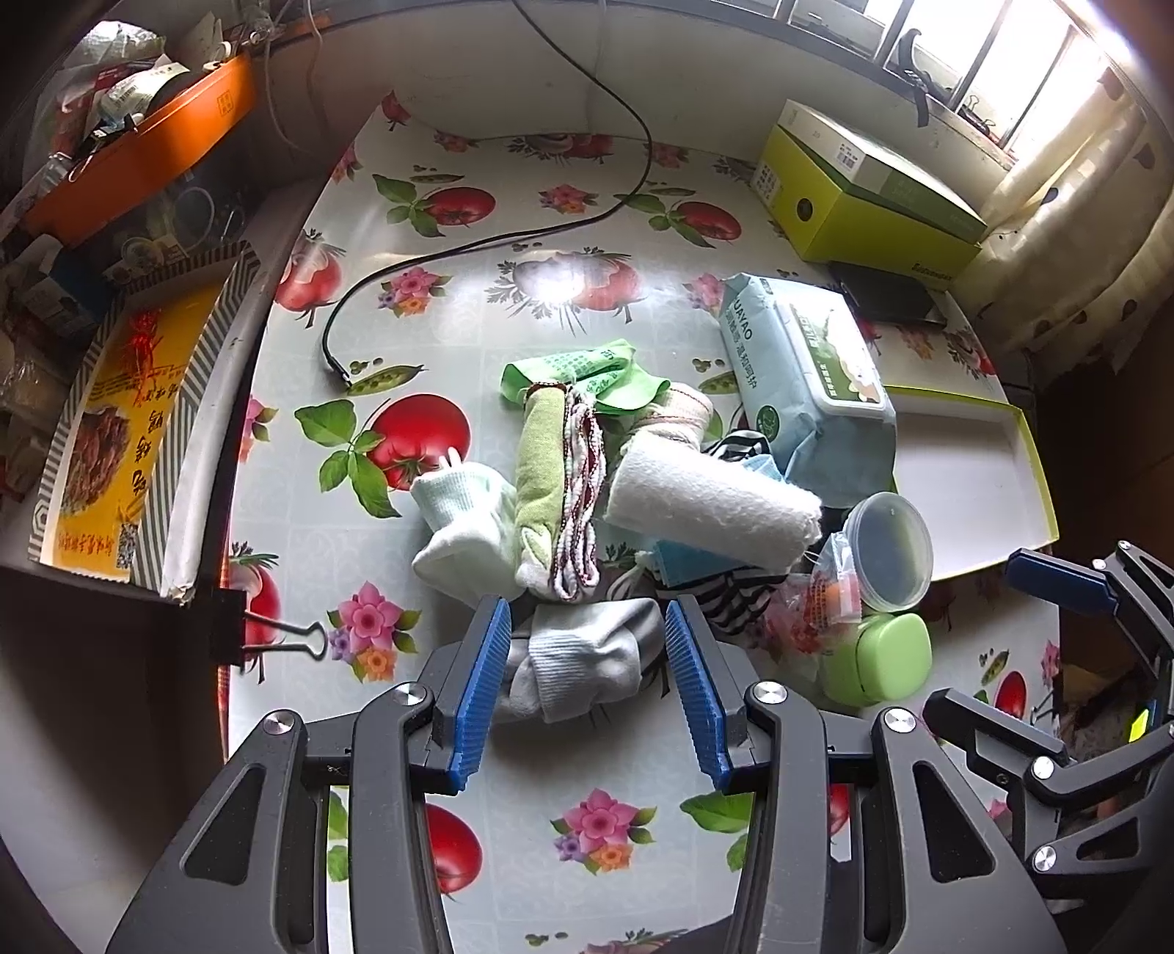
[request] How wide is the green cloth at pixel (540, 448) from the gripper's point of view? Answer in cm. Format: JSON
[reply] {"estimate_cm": 2.3}
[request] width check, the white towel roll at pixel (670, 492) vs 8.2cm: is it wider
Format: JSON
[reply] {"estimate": false}
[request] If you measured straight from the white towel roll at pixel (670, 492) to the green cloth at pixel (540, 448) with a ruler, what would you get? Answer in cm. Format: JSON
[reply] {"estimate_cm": 6.7}
